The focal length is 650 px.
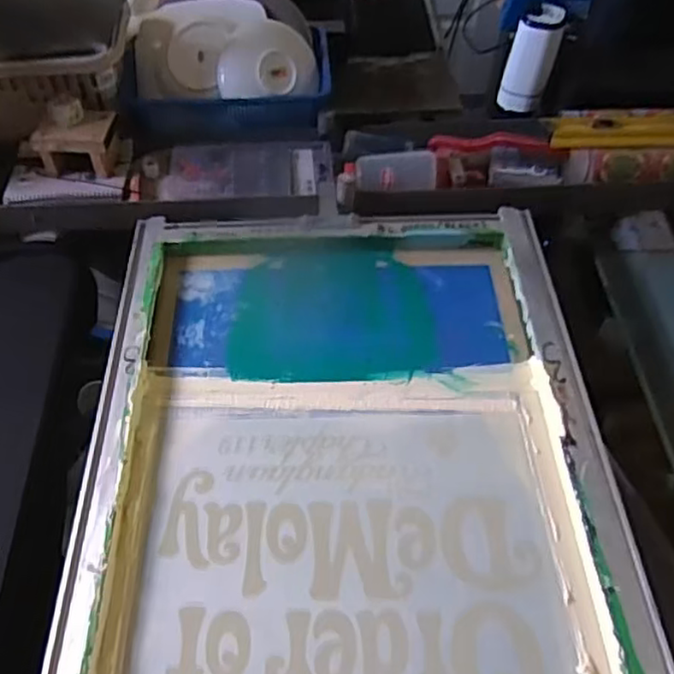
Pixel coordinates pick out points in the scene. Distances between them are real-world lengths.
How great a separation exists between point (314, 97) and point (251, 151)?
13.1 centimetres

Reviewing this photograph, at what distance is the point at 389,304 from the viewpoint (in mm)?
869

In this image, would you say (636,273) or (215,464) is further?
(636,273)

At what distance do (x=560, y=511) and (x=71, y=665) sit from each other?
491 millimetres

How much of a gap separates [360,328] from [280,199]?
10.01 inches

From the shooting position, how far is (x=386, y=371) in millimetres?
786

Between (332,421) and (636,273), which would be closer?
(332,421)

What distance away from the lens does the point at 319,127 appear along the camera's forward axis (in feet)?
3.395

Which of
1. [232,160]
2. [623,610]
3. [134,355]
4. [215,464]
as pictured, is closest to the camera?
[623,610]

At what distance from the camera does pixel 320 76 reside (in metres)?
1.074

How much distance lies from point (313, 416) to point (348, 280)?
0.230m

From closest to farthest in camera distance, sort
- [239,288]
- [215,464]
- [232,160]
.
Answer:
[215,464] → [239,288] → [232,160]

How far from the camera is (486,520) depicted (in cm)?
65.7

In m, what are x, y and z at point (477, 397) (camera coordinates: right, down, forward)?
(0.158, 0.072, 0.765)

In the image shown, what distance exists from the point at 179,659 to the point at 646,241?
825 mm

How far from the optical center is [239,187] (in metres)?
0.988

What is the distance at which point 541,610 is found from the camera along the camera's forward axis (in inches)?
23.31

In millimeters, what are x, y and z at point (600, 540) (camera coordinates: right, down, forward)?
(243, 190, 616)

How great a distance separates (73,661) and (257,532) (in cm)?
20.8

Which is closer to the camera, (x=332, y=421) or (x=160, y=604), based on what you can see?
(x=160, y=604)

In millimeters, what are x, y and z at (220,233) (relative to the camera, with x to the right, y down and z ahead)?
(-165, -142, 923)

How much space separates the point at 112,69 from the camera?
99.1cm

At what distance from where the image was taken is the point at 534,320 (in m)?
0.814
